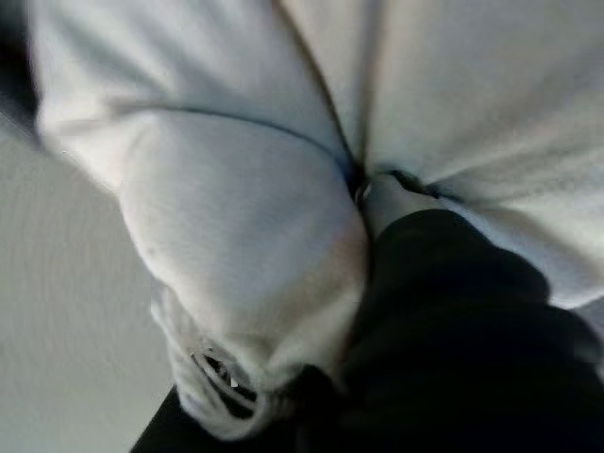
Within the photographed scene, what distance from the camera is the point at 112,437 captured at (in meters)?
0.487

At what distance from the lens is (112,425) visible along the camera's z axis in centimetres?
48.0

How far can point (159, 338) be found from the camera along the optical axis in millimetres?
462
